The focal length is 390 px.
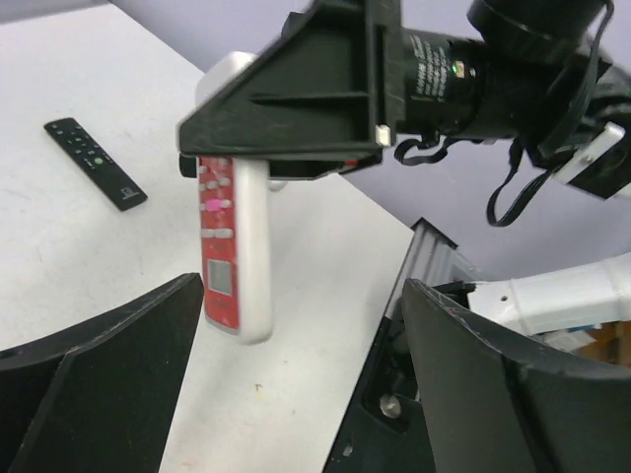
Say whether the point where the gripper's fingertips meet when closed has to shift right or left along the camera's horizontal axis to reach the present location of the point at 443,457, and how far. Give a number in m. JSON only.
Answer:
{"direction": "right", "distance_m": 0.039}

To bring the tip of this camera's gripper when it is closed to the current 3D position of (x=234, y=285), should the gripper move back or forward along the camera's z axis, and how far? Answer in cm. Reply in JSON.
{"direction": "forward", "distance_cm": 1.9}

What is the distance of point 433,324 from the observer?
11.0 centimetres

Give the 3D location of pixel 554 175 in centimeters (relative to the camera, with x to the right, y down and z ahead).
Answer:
(14.8, -4.0, 23.5)

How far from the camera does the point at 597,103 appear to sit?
21.5 cm

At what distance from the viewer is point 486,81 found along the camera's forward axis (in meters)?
0.207

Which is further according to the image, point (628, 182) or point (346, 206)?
point (346, 206)

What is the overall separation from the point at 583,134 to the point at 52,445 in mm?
262

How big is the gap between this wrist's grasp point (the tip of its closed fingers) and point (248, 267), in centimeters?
2.8

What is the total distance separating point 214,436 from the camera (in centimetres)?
38.5

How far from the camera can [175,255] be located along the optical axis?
0.476 metres

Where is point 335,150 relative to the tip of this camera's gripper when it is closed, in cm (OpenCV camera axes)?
(1.4, -5.5, 1.5)

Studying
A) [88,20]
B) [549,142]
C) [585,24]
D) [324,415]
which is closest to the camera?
[585,24]

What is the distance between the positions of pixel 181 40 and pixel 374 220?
492mm

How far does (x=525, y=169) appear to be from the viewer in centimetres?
61.3

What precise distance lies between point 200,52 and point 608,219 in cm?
76.1

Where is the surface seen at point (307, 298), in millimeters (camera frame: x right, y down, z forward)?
(-9, 78, 534)

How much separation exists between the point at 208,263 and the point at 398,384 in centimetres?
40.4

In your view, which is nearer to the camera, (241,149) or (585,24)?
(241,149)

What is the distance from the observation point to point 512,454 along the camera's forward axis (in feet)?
0.223

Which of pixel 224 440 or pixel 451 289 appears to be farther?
pixel 451 289

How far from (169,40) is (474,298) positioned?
70.7cm

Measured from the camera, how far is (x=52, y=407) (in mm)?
66

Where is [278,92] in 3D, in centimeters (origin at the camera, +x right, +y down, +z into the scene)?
(-1.5, -6.3, 16.3)

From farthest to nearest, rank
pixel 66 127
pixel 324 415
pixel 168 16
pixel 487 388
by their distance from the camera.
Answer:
pixel 168 16
pixel 66 127
pixel 324 415
pixel 487 388

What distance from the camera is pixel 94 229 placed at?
44.6 centimetres

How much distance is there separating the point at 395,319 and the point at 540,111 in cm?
40.7
